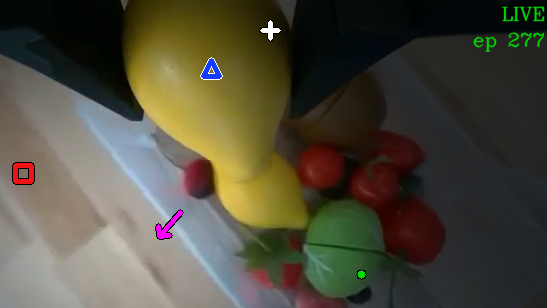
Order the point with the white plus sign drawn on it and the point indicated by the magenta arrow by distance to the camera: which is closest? the point with the white plus sign drawn on it
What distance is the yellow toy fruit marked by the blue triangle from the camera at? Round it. About 3 inches.
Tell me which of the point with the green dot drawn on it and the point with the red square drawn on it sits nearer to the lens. The nearer one is the point with the green dot drawn on it.
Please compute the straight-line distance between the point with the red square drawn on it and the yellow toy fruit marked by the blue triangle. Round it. Close to 8 inches.
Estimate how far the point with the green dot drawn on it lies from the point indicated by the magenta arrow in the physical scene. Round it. My estimate is 5 inches.
